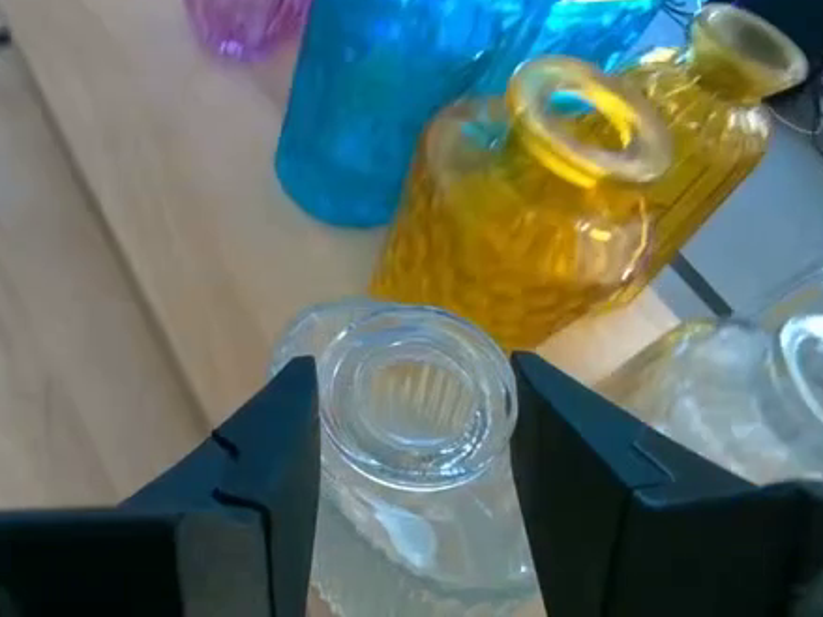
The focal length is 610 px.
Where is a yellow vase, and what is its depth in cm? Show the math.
Position in the image: (518, 242)
Edge pixels: (415, 161), (647, 240)
Size in the image = sqrt((647 - 415)^2 + (240 - 161)^2) = 245 px
Actual size: about 6.5 cm
Depth = focal length * actual size / size in the image = 610 * 6.5 / 245 = 16.2 cm
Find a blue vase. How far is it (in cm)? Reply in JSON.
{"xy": [422, 4], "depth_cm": 19.3}
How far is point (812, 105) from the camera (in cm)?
237.7
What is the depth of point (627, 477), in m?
0.064
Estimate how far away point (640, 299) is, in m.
0.269
